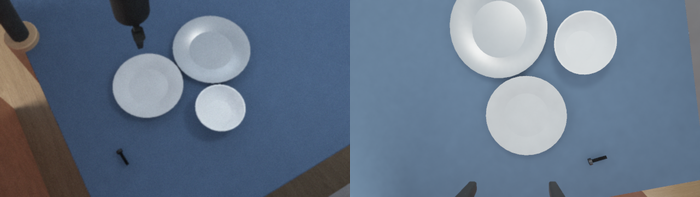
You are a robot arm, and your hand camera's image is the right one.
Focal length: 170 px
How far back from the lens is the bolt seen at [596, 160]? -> 0.381 m
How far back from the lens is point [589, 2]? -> 0.347 m
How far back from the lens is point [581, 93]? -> 0.372 m
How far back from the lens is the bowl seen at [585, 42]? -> 0.353 m
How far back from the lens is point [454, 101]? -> 0.387 m
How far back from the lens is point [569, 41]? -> 0.355 m
